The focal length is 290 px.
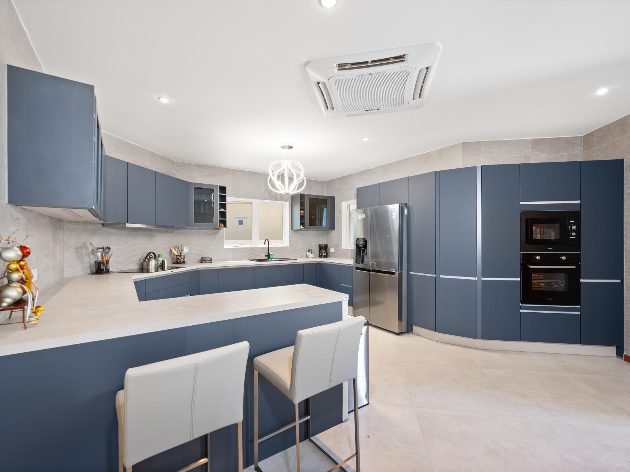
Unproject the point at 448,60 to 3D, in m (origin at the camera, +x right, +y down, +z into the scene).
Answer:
(0.92, -1.22, 1.99)

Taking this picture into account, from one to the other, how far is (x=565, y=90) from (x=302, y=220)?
4.03 m

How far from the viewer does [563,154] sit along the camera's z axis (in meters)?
3.60

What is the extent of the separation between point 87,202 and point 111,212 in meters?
1.75

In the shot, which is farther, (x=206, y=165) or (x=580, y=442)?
(x=206, y=165)

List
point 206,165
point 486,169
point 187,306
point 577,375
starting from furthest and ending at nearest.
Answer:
point 206,165
point 486,169
point 577,375
point 187,306

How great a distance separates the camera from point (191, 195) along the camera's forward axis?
4.39m

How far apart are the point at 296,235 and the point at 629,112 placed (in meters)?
4.78

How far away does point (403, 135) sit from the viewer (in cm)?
349

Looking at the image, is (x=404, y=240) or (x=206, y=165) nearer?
(x=404, y=240)

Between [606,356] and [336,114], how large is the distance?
3.85 meters

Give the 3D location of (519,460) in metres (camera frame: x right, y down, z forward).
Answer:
(1.20, 1.32, 1.68)

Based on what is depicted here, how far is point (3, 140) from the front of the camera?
1.33 metres

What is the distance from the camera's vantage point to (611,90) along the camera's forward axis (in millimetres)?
2455

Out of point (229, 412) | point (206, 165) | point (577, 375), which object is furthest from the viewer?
point (206, 165)

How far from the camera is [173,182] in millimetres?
4055

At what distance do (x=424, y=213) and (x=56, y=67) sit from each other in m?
3.81

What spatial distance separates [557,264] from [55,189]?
4.40 meters

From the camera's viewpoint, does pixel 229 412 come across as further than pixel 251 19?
No

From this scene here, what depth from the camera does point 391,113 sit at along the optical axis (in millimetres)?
2824

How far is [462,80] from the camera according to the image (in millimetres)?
2248

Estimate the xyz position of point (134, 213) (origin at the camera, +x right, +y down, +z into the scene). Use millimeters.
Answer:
(-2098, -263, 3334)

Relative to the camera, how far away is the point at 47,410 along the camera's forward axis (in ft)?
3.63
